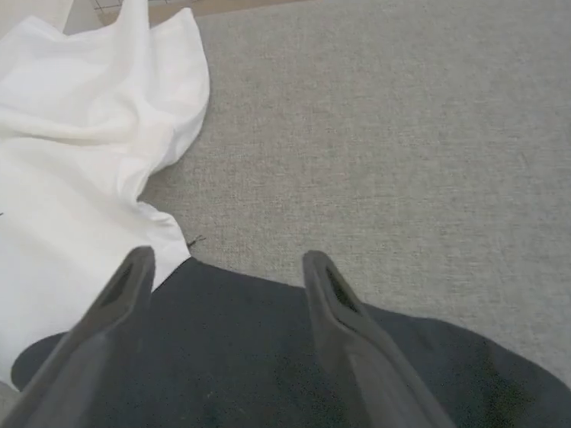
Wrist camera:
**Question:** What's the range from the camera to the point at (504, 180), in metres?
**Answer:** 0.215

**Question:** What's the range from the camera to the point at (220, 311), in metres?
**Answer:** 0.181

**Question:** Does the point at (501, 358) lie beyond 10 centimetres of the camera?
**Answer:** yes

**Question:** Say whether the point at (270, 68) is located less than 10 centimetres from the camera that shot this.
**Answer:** no

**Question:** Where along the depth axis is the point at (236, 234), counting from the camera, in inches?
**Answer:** 7.9

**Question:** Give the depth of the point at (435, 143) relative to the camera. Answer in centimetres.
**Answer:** 22.6

